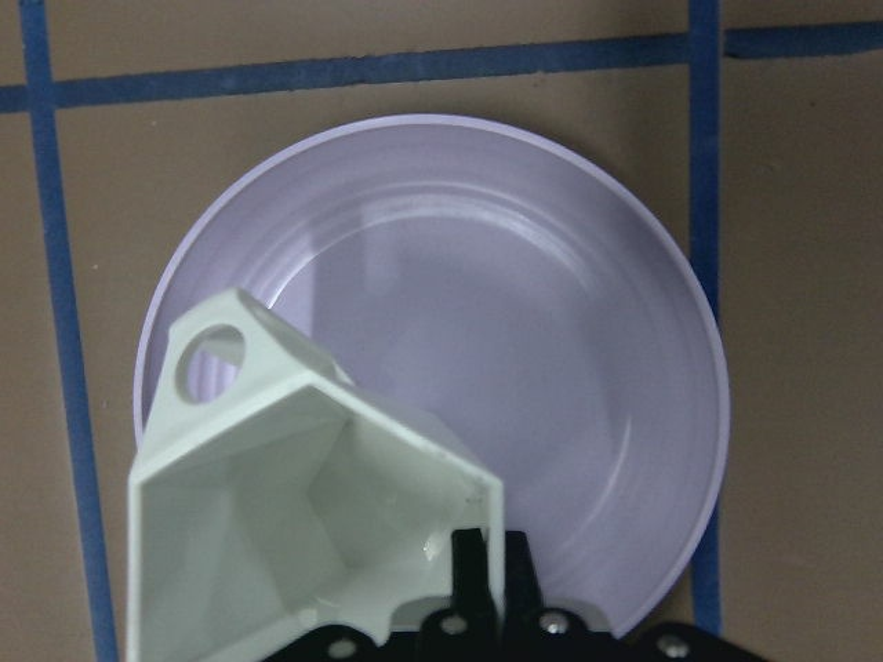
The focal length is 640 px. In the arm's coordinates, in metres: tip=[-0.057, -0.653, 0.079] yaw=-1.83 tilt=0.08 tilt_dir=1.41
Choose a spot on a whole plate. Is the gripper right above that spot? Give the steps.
Whole plate: pixel (486, 282)
Spot straight below the gripper: (495, 468)
Gap right in the image ≈ -0.003 m
Gap up in the image ≈ 0.067 m
Image right, in the arm's axes = (cos(yaw), sin(yaw)) = (cos(-1.83), sin(-1.83)) = (-0.256, -0.967)
Image up, in the arm's axes = (-sin(yaw), cos(yaw)) = (0.967, -0.256)
Move = gap right × image right + gap up × image up = -0.003 × (-0.256, -0.967) + 0.067 × (0.967, -0.256) = (0.066, -0.014) m
New position = tip + move = (-0.057, -0.653) + (0.066, -0.014) = (0.009, -0.667) m
Distance to move = √(0.066² + (-0.014)²) = 0.067 m
Lined up (within 0.02 m)? 0.067 ≥ 0.02, so no
